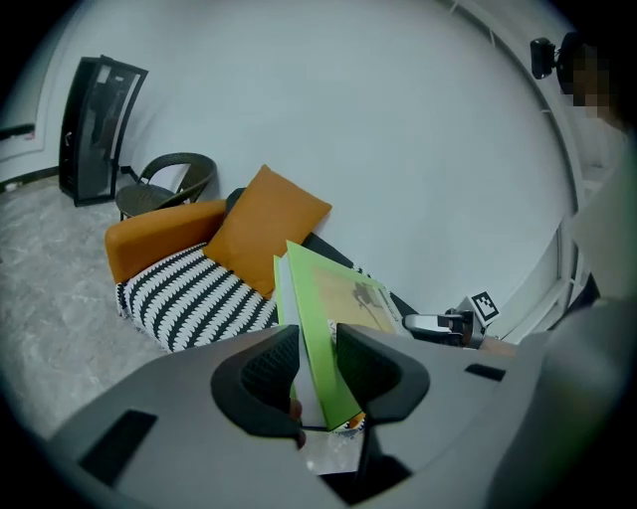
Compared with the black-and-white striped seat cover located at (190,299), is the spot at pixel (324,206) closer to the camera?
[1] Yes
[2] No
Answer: 2
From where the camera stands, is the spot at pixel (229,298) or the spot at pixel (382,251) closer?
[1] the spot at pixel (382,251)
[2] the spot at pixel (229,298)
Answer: 2
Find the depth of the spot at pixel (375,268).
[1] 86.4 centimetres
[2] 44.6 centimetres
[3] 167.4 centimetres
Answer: 1
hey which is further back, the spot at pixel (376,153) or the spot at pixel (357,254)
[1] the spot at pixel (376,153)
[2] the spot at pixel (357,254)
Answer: 2
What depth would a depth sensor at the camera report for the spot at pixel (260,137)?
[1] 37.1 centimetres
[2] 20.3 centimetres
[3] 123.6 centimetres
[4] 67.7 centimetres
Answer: 4
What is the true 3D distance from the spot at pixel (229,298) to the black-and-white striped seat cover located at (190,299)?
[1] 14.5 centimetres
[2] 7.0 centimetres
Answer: 1
